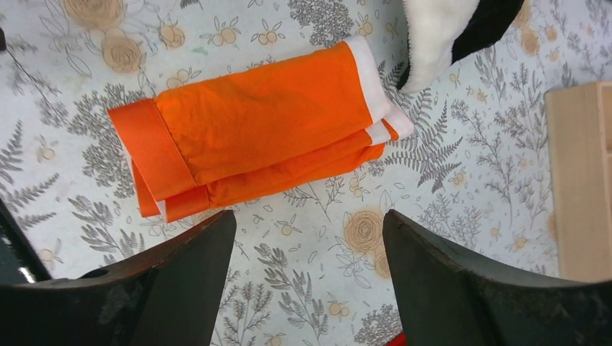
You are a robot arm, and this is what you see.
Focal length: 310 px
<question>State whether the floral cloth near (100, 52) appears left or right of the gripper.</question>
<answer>left</answer>
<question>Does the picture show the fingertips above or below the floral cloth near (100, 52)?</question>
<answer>below</answer>
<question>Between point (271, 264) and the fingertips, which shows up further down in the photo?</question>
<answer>point (271, 264)</answer>
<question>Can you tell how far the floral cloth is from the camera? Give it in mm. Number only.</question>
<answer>232</answer>
